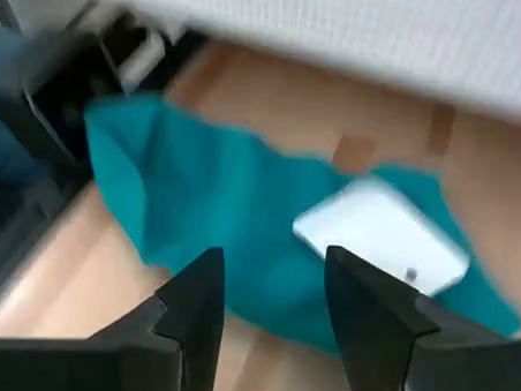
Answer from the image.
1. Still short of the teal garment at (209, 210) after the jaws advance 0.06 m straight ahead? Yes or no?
No
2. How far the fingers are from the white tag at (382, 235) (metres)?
0.039 m
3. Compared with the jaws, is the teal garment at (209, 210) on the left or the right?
Left
